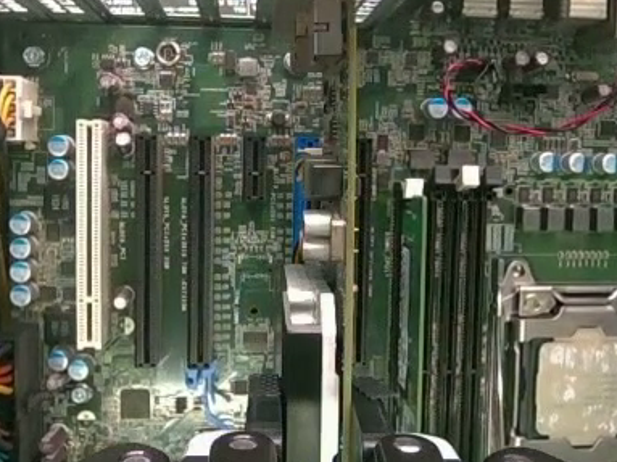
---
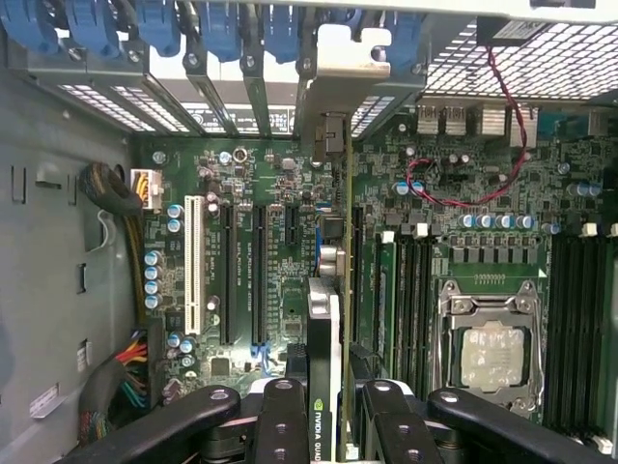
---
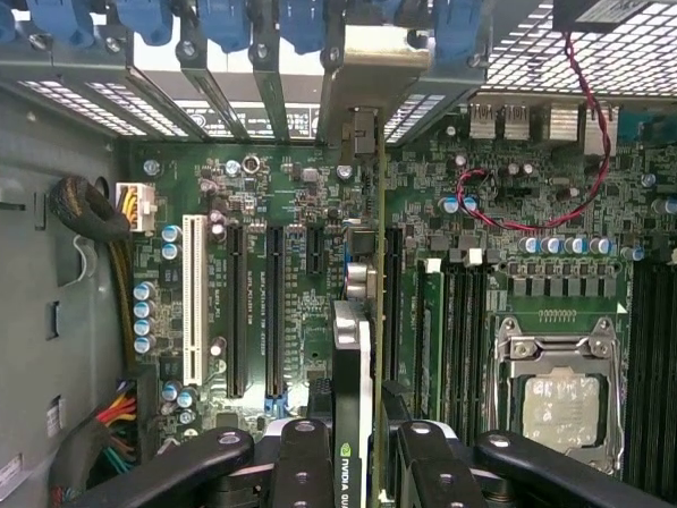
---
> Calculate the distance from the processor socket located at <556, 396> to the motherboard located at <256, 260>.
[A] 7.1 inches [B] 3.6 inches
[A] 7.1 inches
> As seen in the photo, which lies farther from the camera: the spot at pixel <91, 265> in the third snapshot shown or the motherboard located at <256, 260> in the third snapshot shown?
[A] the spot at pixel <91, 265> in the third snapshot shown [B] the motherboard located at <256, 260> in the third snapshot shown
[B] the motherboard located at <256, 260> in the third snapshot shown
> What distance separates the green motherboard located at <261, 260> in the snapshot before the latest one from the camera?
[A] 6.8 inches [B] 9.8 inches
[B] 9.8 inches
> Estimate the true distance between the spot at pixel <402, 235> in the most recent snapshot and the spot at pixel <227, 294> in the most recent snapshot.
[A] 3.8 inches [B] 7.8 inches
[A] 3.8 inches
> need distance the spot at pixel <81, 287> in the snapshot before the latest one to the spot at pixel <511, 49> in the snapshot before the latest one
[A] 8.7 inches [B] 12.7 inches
[A] 8.7 inches
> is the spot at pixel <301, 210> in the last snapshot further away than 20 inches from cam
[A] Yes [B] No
[B] No
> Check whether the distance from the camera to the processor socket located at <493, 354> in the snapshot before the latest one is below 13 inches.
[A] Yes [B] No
[A] Yes
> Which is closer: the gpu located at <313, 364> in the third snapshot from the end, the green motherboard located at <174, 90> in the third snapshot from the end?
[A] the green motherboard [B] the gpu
[B] the gpu
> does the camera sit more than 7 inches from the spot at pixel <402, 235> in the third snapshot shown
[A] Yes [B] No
[A] Yes
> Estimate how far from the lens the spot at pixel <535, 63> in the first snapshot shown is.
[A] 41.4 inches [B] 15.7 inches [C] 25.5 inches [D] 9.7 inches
[D] 9.7 inches
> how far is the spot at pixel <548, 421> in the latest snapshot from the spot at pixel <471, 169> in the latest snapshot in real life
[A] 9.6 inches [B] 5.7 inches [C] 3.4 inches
[B] 5.7 inches
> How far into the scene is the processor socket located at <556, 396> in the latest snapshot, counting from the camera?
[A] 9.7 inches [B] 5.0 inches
[A] 9.7 inches
